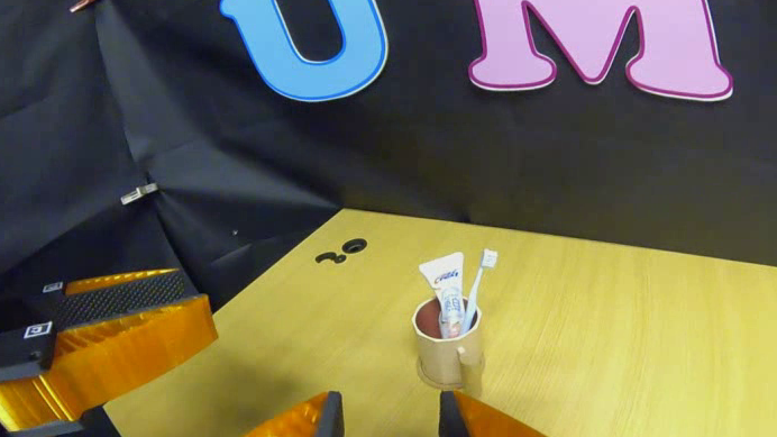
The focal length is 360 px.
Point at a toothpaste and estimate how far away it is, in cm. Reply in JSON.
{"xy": [444, 279], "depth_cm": 37.7}
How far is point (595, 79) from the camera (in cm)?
36.5
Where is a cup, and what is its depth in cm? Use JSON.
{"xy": [449, 357], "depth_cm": 38.5}
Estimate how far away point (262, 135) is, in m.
0.692
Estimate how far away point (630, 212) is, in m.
0.485
